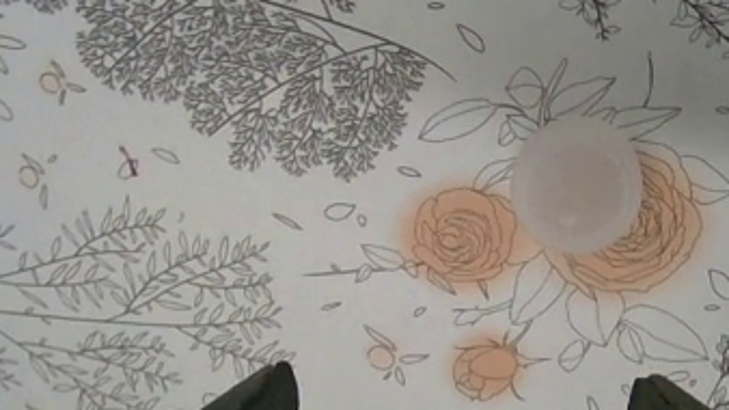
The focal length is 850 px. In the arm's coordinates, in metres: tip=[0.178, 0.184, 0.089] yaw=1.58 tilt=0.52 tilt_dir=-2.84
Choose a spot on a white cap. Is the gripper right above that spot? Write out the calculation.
White cap: at (574, 184)
Going straight down, the gripper lands at: (514, 242)
Error right in the picture ≈ 0.015 m
Error up in the picture ≈ 0.018 m
Picture right, in the arm's axes = (cos(yaw), sin(yaw)) = (cos(1.58), sin(1.58)) = (-0.009, 1.000)
Picture up, in the arm's axes = (-sin(yaw), cos(yaw)) = (-1.000, -0.009)
Move = error right * picture right + error up * picture up = 0.015 * (-0.009, 1.000) + 0.018 * (-1.000, -0.009) = (-0.018, 0.015) m
New position = tip + move = (0.178, 0.184) + (-0.018, 0.015) = (0.160, 0.199) m
Length of the move = sqrt((-0.018)^2 + 0.015^2) = 0.023 m
Lined up (within 0.02 m)? 0.023 >= 0.02, so no
